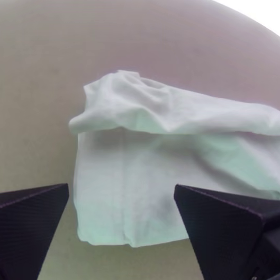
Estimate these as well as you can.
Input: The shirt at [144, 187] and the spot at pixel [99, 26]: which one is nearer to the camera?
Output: the shirt at [144, 187]
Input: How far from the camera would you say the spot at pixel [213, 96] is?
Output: approx. 8.0 inches
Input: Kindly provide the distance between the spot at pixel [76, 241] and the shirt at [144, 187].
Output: approx. 3.4 inches
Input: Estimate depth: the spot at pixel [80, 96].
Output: approx. 6.4 inches
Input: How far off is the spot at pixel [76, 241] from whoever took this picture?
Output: approx. 5.5 inches
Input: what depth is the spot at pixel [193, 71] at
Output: approx. 7.9 inches
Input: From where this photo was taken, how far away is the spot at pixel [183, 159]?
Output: approx. 5.3 inches
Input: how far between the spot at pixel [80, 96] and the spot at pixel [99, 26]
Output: approx. 3.7 inches
